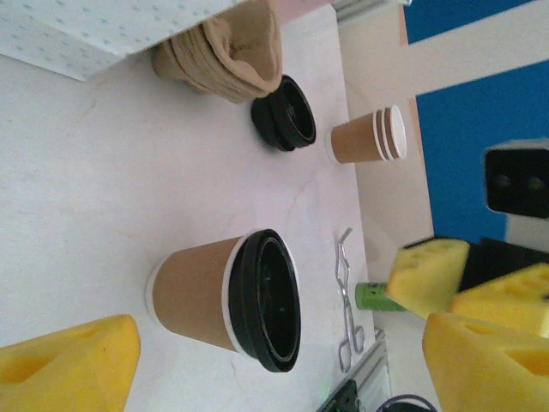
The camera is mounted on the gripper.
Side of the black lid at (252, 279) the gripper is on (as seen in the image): right
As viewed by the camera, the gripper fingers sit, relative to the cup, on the right.
